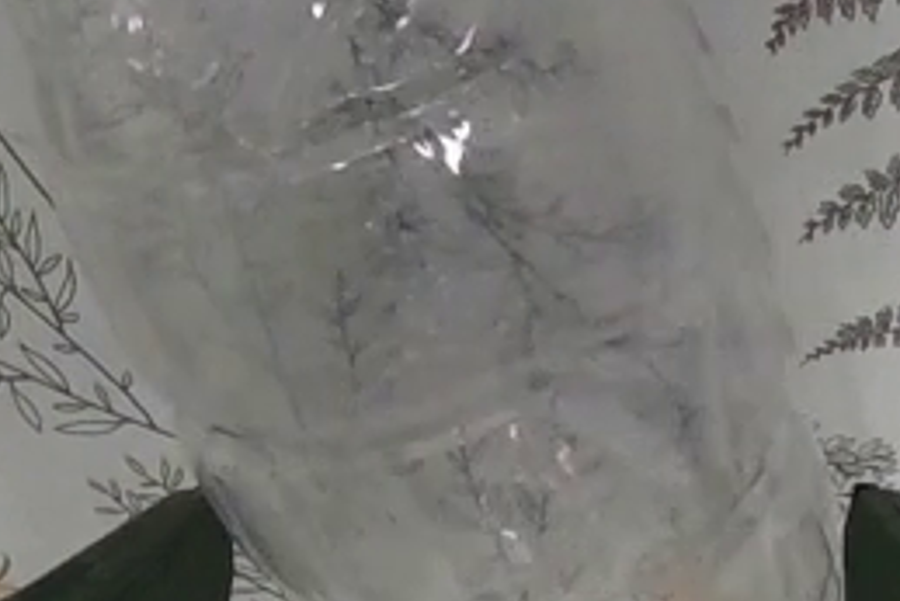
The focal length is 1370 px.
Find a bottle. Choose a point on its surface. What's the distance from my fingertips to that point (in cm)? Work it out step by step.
Where the fingertips would meet: pixel (537, 517), depth ≈ 14.9 cm
Bottle: pixel (404, 206), depth ≈ 15.8 cm
Ahead = object depth - fingertip depth = 15.8 - 14.9 = 0.9 cm
Right of the fingertips ≈ -1.5 cm
Down from the fingertips ≈ -3.5 cm
Total distance = √(ahead² + right² + down²) = √(0.9² + (-1.5)² + (-3.5)²) = 3.9 cm
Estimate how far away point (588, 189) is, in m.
0.161
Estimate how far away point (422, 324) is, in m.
0.164
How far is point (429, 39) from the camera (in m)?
0.150
